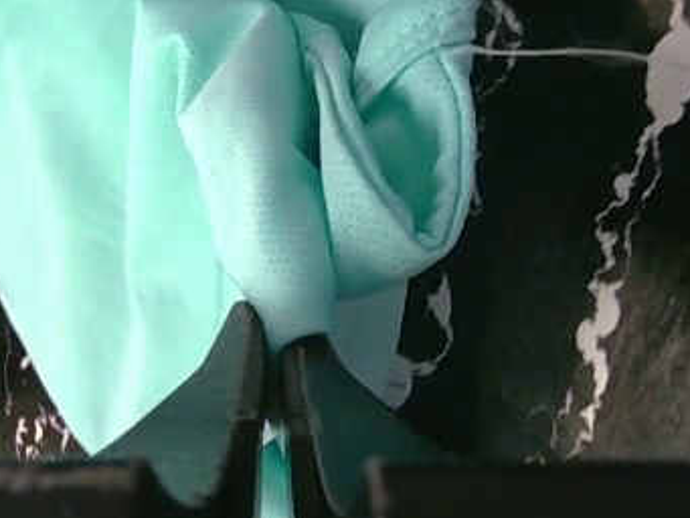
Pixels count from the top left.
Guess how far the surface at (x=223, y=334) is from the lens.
approx. 12.7 cm
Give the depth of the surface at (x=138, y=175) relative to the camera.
approx. 18.6 cm
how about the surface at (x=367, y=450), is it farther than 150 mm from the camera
no
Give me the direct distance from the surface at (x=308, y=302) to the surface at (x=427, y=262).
approx. 2.8 cm
